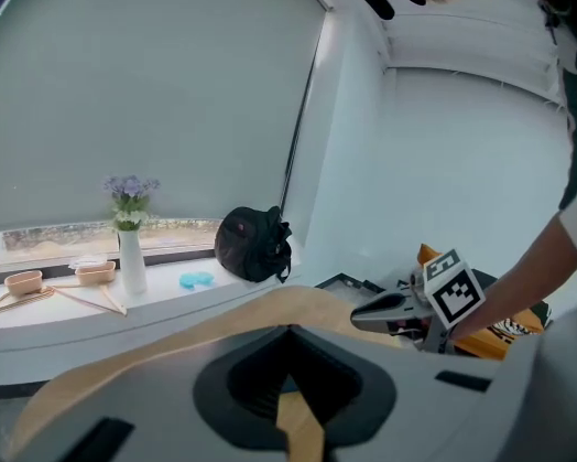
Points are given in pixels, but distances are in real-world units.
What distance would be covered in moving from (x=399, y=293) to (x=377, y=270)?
169.8cm

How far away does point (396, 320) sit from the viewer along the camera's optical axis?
185mm

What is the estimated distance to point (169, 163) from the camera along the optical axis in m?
0.574

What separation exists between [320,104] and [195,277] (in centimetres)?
124.4

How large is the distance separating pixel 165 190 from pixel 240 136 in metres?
0.447

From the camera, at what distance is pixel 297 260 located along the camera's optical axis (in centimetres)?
111.4

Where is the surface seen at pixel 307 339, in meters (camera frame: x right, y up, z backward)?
(0.011, -0.059, -0.081)

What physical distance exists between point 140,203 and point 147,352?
0.442 metres

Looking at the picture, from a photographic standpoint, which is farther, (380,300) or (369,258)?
(369,258)

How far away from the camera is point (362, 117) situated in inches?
48.24

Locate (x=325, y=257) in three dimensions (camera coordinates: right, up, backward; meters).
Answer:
(0.314, -0.222, -1.383)

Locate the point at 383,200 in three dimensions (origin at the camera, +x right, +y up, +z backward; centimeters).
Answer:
(100.4, 34.0, -163.6)

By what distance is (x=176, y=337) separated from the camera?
29.4cm

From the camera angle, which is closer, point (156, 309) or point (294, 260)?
point (156, 309)

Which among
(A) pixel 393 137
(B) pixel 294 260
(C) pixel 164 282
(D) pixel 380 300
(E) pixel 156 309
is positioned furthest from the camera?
(A) pixel 393 137

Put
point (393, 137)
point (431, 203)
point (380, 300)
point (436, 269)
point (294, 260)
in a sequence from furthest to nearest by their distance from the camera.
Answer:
point (393, 137), point (431, 203), point (294, 260), point (380, 300), point (436, 269)

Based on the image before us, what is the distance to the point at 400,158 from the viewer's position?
59.26 inches

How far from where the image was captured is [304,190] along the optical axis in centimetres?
107.2

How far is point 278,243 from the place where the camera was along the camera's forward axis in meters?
0.761

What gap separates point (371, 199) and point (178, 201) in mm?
1754

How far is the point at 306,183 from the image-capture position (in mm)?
1058

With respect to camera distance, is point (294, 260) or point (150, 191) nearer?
point (150, 191)

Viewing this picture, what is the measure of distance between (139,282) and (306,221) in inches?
36.50
